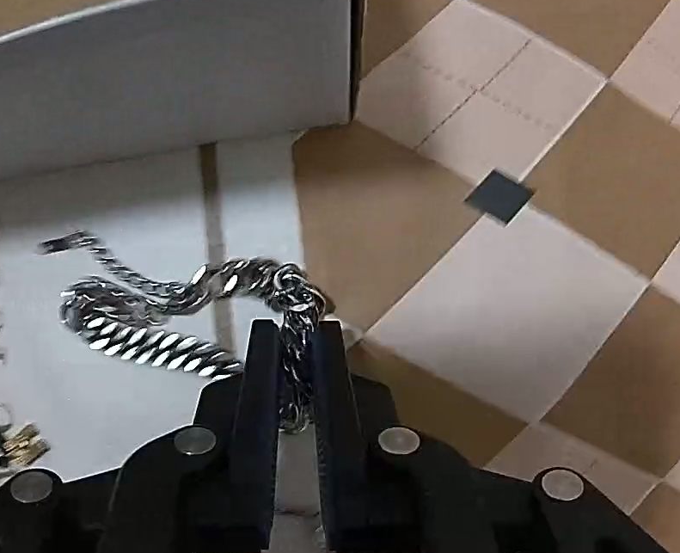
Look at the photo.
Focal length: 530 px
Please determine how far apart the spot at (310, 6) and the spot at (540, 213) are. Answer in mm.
Close to 87 mm.
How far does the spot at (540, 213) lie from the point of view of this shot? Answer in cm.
It's 13.5 cm away.
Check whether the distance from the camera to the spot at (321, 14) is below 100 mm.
yes
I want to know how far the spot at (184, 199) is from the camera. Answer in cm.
Close to 13.7 cm.
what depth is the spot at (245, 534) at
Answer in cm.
Estimated at 7.1 cm.
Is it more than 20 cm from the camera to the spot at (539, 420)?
no
